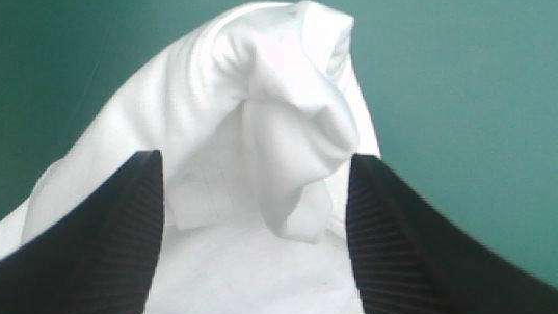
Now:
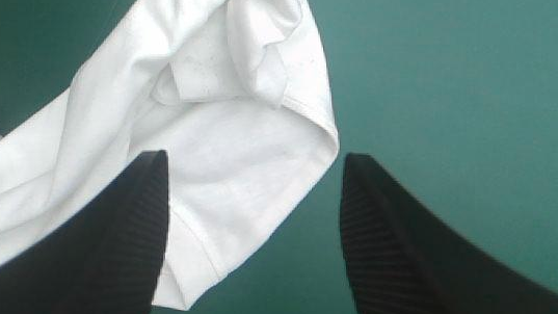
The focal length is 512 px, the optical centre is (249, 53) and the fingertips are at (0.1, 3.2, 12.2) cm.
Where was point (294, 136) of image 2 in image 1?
[339, 261]
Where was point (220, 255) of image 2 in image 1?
out of view
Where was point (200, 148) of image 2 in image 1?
[208, 281]
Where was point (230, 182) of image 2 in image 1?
out of view
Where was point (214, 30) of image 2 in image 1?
[225, 138]
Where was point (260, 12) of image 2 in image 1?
[294, 134]
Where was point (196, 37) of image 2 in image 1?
[199, 150]
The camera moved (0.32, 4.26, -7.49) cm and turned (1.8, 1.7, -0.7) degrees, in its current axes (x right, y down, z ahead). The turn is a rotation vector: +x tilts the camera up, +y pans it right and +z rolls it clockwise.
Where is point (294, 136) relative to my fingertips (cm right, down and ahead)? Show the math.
Match in image 1: (339, 261)
Lens distortion: small
With the camera's turn undone = (339, 261) rotated by (-1.8, -1.7, 0.7) degrees = (322, 280)
Shift in y = 280 - 136 = 144 px
Pixels from centre = 280 - 53 = 227 px
Depth = (focal length * move down - pixels from centre * move ahead) / shift = (512 * 4.26 - 227 * (-7.49)) / 144 = (2181.12 - (-1700.23)) / 144 = 3881.35 / 144 = 27.0 cm
Right of the camera = (x - centre x) * depth / focal length = (294 - 249) * 27.0 / 512 = 2.4 cm
Down from the camera = (y - centre y) * depth / focal length = (136 - 53) * 27.0 / 512 = 4.4 cm
Offset = (right, down, depth) - fingertips = (2.4, 4.4, 27.0) - (0.1, 3.2, 12.2) = (2.3, 1.2, 14.8) cm
Between the fingers? no
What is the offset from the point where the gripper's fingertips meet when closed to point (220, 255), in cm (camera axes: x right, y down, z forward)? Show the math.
Match in image 1: out of view, so can't triangulate
Depth by eye ≈ 26.4 cm
Right of the camera = (x - centre x) * depth / focal length = (220 - 249) * 26.4 / 512 = -1.5 cm
Down from the camera = (y - centre y) * depth / focal length = (255 - 53) * 26.4 / 512 = 10.4 cm
Offset = (right, down, depth) - fingertips = (-1.5, 10.4, 26.4) - (0.1, 3.2, 12.2) = (-1.6, 7.2, 14.2) cm
Between the fingers? no
